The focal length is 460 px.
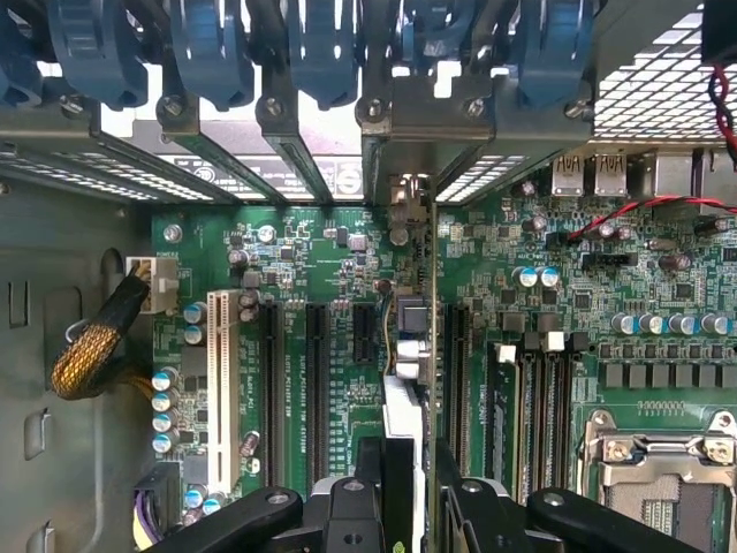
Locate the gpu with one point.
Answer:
(409,346)

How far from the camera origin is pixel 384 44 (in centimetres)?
8.7

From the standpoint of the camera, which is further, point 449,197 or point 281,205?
point 281,205

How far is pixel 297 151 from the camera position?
4.30 inches

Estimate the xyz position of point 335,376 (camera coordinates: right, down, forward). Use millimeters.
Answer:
(-14, 43, 205)

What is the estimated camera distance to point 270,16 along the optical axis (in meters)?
0.08

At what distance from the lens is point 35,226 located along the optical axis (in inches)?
5.57

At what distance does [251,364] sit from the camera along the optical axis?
8.01 inches

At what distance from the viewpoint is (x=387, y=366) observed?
19.8 cm

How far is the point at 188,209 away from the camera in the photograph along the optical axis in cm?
20.1

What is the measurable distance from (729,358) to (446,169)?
0.579ft

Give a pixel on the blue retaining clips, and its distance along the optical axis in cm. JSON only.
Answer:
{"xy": [323, 46], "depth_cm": 7.7}

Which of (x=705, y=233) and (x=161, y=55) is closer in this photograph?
(x=161, y=55)

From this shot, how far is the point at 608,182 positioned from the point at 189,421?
208mm

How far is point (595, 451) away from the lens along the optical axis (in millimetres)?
203

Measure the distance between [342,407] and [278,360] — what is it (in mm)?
36

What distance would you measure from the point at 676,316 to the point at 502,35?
6.83 inches

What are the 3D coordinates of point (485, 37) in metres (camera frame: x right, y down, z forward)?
(0.022, -0.046, 0.084)

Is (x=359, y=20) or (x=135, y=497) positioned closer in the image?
(x=359, y=20)
